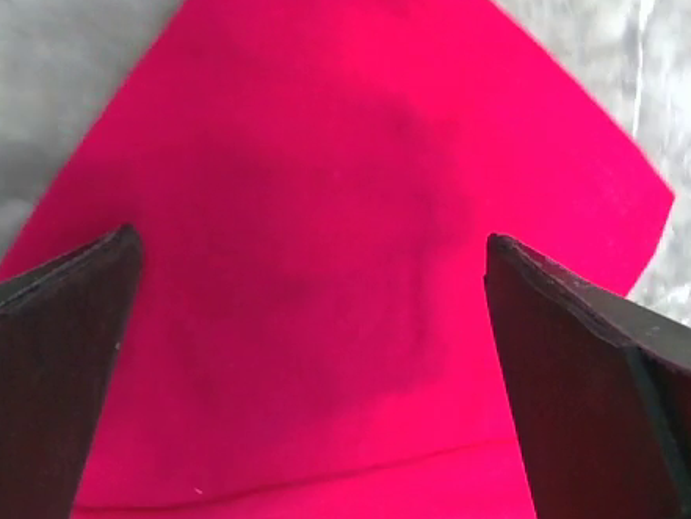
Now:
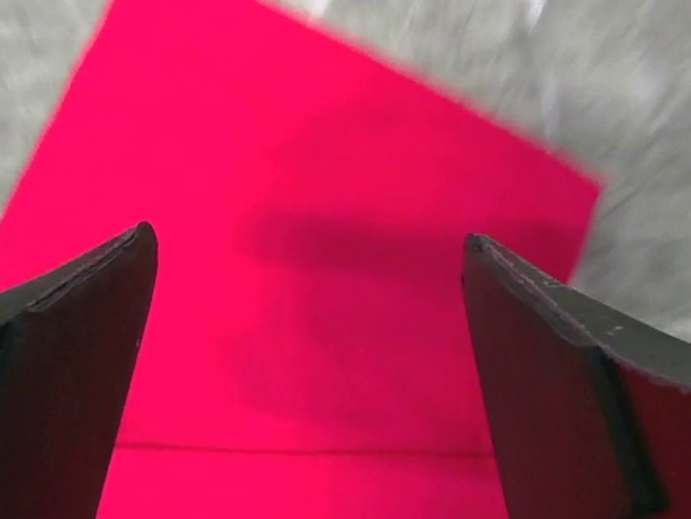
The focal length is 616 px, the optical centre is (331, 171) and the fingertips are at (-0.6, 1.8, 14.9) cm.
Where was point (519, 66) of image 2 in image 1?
[624, 65]
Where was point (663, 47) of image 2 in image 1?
out of view
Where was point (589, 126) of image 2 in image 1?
[657, 129]
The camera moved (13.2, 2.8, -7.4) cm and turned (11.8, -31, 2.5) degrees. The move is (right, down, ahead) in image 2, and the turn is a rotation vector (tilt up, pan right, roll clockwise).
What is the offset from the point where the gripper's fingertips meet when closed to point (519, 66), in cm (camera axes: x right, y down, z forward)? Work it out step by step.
In image 1: (624, 65)
Lens distortion: small
Without the rotation = (624, 65) rotated by (-11.8, 31, -2.5) degrees = (1234, 141)
Shift in x = 1234 - 519 = 715 px
Pixels from centre = 1234 - 331 = 903 px
Depth = (focal length * move right - pixels from centre * move ahead) / shift = (616 * 13.2 - 903 * (-7.4)) / 715 = (8131.2 - (-6682.2)) / 715 = 14813.4 / 715 = 20.7 cm
Right of the camera = (x - centre x) * depth / focal length = (519 - 331) * 20.7 / 616 = 6.3 cm
Down from the camera = (y - centre y) * depth / focal length = (66 - 171) * 20.7 / 616 = -3.5 cm
Offset = (right, down, depth) - fingertips = (6.3, -3.5, 20.7) - (-0.6, 1.8, 14.9) = (6.9, -5.3, 5.8) cm
Is that point where the fingertips would close? no
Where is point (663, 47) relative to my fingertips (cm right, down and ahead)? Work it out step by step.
In image 1: out of view, so can't triangulate
Depth ~ 20.0 cm
Right of the camera = (x - centre x) * depth / focal length = (663 - 331) * 20.0 / 616 = 10.8 cm
Down from the camera = (y - centre y) * depth / focal length = (47 - 171) * 20.0 / 616 = -4.0 cm
Offset = (right, down, depth) - fingertips = (10.8, -4.0, 20.0) - (-0.6, 1.8, 14.9) = (11.4, -5.8, 5.1) cm
Is that point where the fingertips would close? no
